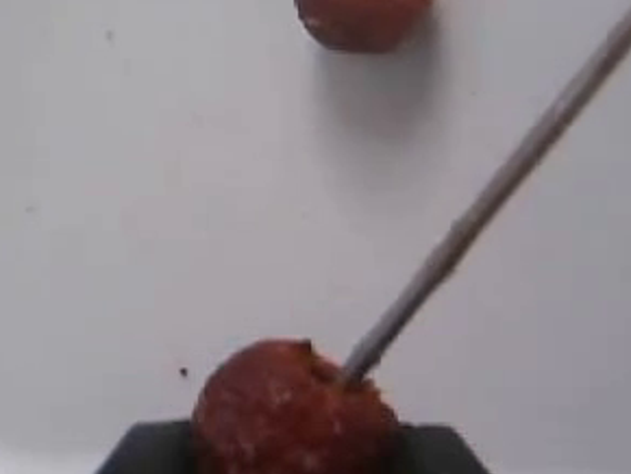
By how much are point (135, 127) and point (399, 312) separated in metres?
0.071

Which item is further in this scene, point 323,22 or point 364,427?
point 323,22

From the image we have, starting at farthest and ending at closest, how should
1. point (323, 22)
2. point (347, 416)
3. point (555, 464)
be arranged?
point (555, 464), point (323, 22), point (347, 416)

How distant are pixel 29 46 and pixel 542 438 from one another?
140mm

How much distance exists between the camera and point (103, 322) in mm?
246

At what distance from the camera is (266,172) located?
0.228m

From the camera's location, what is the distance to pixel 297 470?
4.30 inches

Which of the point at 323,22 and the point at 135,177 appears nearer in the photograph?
the point at 323,22

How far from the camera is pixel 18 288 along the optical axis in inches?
9.86

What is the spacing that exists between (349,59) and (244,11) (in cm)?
2.5

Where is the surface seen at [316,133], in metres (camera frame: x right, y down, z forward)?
(0.000, -0.022, 0.224)

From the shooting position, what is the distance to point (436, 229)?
220 millimetres

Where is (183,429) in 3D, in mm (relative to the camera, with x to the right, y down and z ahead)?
(-14, 21, 114)

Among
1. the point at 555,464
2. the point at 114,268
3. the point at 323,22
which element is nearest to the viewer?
the point at 323,22

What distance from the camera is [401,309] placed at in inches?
8.75

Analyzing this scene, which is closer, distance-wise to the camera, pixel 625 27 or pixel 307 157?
pixel 625 27

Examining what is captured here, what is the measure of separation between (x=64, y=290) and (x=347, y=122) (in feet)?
0.258

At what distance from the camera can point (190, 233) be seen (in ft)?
0.773

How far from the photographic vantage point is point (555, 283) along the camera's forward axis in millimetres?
215

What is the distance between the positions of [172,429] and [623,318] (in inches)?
4.92

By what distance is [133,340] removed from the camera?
24.5cm

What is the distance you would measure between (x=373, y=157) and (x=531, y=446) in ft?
0.222

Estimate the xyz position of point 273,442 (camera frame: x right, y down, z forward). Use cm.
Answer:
(-0.4, 2.1, 11.0)
